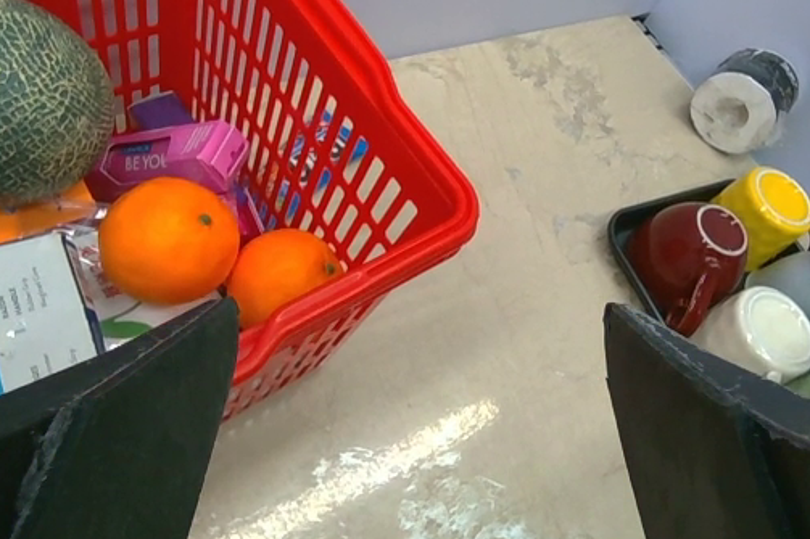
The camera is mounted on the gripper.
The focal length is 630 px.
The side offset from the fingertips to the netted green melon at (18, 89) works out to 21.2 centimeters left.
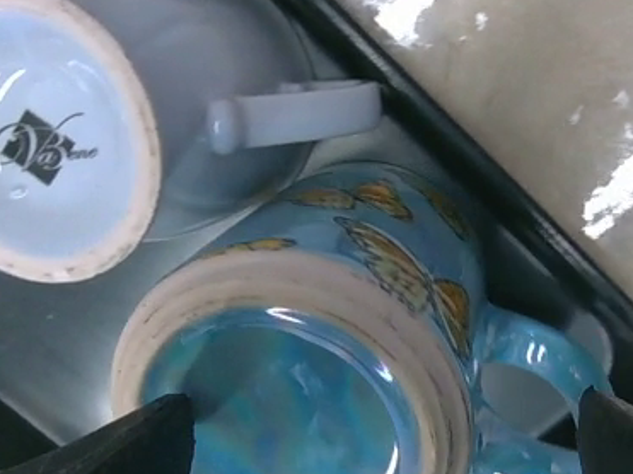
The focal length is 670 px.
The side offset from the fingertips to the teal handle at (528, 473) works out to 3.8 centimeters right.
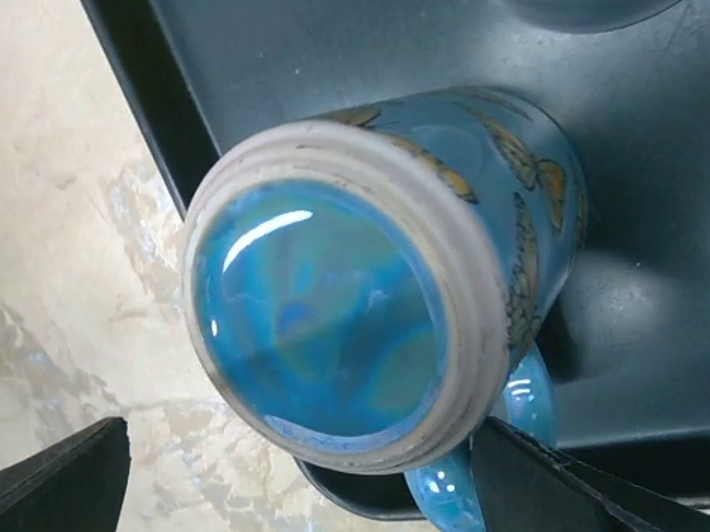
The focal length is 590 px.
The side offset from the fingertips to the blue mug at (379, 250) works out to 1.6 centimeters right.
